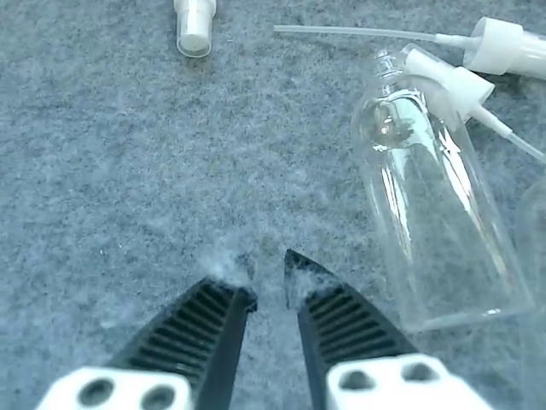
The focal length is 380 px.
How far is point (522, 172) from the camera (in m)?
0.17
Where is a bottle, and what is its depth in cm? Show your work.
Pixel: (454, 272)
Opposite edges: (393, 56), (469, 322)
Size in the image = √((469 − 393)² + (322 − 56)²) = 277 px
Real size ≈ 11.9 cm
Distance = focal length × real size ÷ size in the image = 380 × 11.9 ÷ 277 = 16.3 cm
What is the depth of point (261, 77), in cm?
19.8
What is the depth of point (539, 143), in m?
0.17
